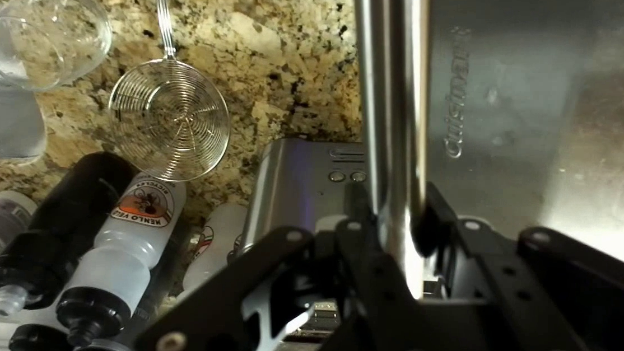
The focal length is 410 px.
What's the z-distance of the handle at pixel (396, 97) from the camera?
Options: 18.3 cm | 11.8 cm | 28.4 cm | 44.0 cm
11.8 cm
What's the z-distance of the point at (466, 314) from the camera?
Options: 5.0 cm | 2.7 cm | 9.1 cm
9.1 cm
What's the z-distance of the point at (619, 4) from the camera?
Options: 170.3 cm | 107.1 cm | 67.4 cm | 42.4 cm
42.4 cm
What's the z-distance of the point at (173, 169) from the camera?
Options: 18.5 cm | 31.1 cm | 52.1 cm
52.1 cm
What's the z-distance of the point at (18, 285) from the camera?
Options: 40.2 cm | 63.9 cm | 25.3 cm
40.2 cm
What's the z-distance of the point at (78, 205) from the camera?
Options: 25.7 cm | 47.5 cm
47.5 cm
